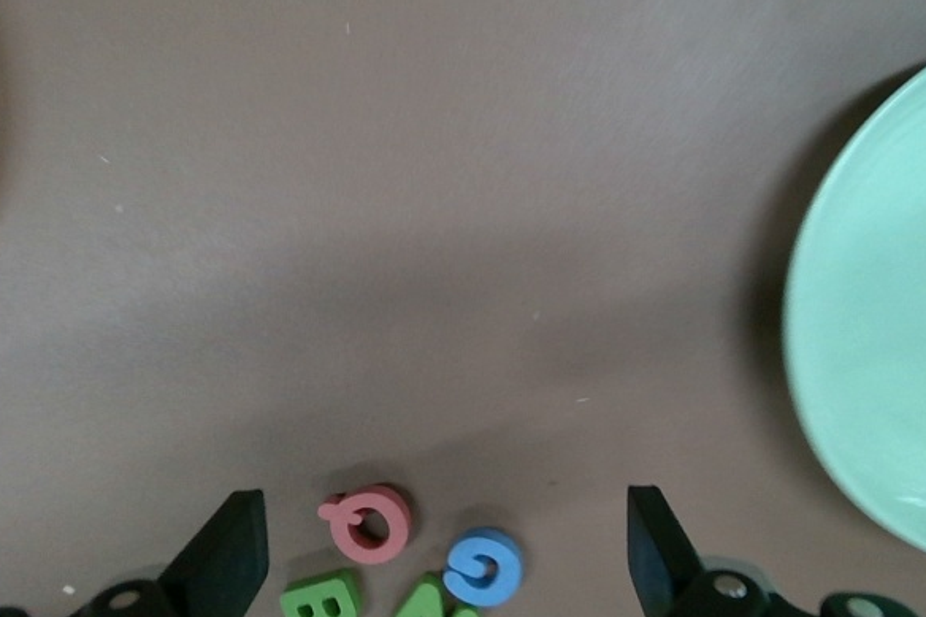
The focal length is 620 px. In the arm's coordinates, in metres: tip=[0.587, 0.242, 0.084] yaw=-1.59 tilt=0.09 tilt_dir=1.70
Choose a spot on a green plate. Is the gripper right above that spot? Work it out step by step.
Green plate: pixel (887, 308)
Spot straight below the gripper: (477, 392)
Offset right in the picture: about 0.157 m
Offset up in the picture: about 0.036 m
Picture right, in the arm's axes = (cos(yaw), sin(yaw)) = (cos(-1.59), sin(-1.59)) = (-0.019, -1.000)
Picture up, in the arm's axes = (-sin(yaw), cos(yaw)) = (1.000, -0.019)
Move = offset right * picture right + offset up * picture up = 0.157 * (-0.019, -1.000) + 0.036 * (1.000, -0.019) = (0.033, -0.158) m
New position = tip + move = (0.587, 0.242) + (0.033, -0.158) = (0.620, 0.084) m
Distance to move = sqrt(0.033^2 + (-0.158)^2) = 0.161 m
Lined up (within 0.02 m)? 0.161 >= 0.02, so no
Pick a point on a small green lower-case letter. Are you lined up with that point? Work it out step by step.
Small green lower-case letter: pixel (322, 601)
Spot straight below the gripper: (477, 392)
Offset right in the picture: about -0.068 m
Offset up in the picture: about -0.092 m
Picture right, in the arm's axes = (cos(yaw), sin(yaw)) = (cos(-1.59), sin(-1.59)) = (-0.019, -1.000)
Picture up, in the arm's axes = (-sin(yaw), cos(yaw)) = (1.000, -0.019)
Move = offset right * picture right + offset up * picture up = -0.068 * (-0.019, -1.000) + (-0.092) * (1.000, -0.019) = (-0.091, 0.070) m
New position = tip + move = (0.587, 0.242) + (-0.091, 0.070) = (0.496, 0.312) m
Distance to move = sqrt((-0.091)^2 + 0.070^2) = 0.115 m
Lined up (within 0.02 m)? 0.115 >= 0.02, so no
